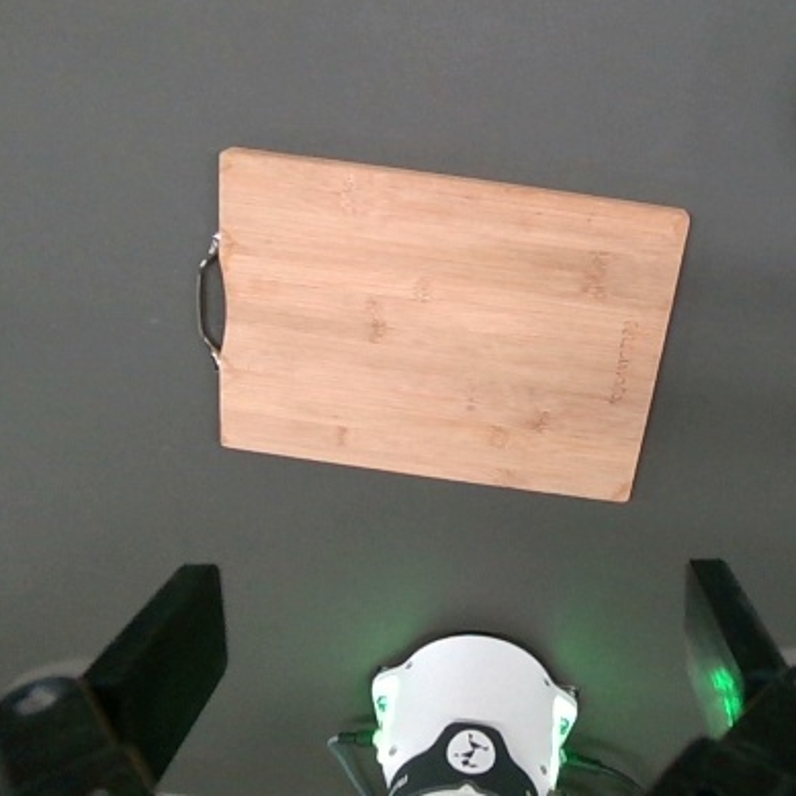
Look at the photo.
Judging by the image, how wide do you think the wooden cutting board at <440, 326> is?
around 32.5 cm
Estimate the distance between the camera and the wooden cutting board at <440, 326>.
around 58.8 cm
